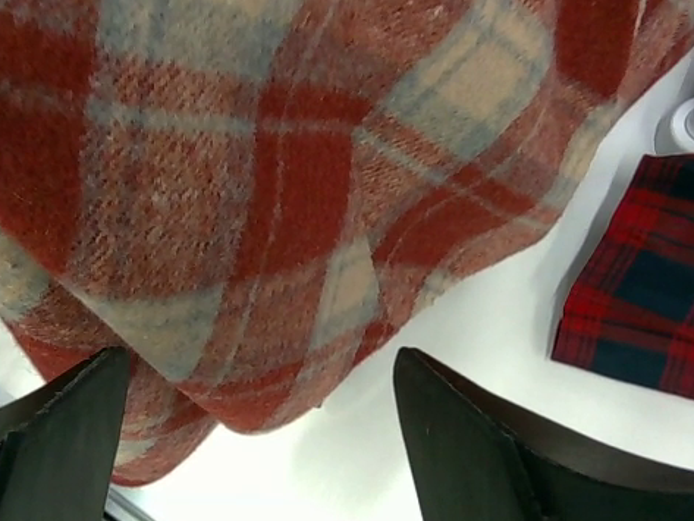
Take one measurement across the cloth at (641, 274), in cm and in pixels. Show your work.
Actual size ≈ 15.7 cm
Edge pixels: (641, 163), (641, 385)
Size in the image = 385 - 163 = 222 px
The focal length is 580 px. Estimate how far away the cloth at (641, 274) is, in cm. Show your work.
Distance from the camera = focal length · actual size / size in the image = 580 · 15.7 / 222 = 41.0 cm
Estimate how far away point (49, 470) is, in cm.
9.8
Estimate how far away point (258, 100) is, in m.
0.129
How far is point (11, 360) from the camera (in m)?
0.529
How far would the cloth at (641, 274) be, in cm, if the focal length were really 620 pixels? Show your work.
Distance from the camera = focal length · actual size / size in the image = 620 · 15.7 / 222 = 43.8 cm
